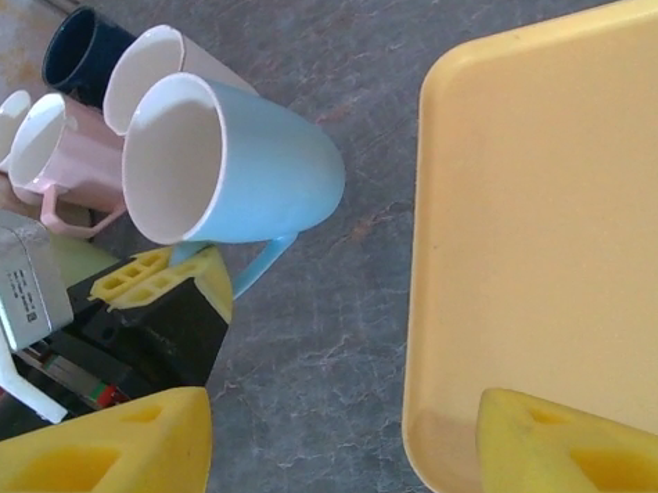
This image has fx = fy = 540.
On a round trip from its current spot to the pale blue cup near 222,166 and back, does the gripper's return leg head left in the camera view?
no
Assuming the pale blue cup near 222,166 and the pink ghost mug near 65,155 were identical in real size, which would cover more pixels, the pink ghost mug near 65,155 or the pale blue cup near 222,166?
the pale blue cup
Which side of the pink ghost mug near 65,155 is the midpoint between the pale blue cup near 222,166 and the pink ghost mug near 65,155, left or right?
right
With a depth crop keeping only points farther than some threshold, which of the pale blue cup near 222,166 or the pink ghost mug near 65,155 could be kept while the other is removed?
the pink ghost mug
